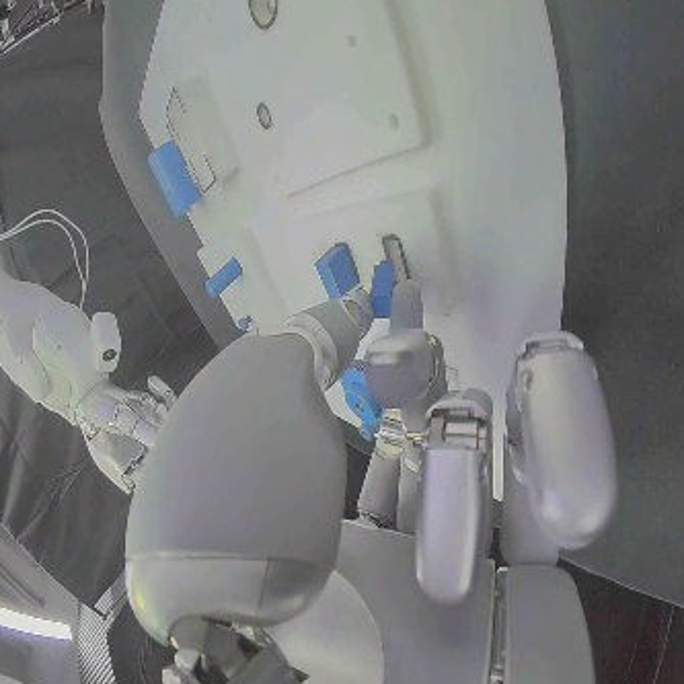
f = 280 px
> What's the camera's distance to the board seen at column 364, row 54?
8.6 cm.
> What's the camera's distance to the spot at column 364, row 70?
9.0 cm.
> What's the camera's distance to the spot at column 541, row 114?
6.6 cm.
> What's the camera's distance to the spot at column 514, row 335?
12.0 cm.
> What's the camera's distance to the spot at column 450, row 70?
7.7 cm.
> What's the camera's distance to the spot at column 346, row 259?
15.3 cm.
